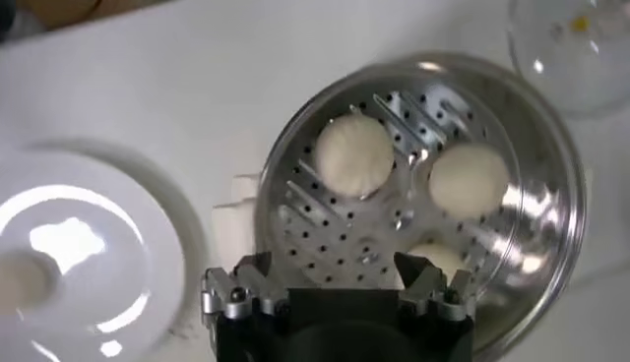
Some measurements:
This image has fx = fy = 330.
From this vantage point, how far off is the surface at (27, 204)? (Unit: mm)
424 millimeters
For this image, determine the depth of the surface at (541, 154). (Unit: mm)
312 millimeters
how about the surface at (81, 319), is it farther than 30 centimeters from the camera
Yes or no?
yes
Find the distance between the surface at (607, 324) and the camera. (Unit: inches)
19.9 inches
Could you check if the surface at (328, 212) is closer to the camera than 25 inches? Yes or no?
yes
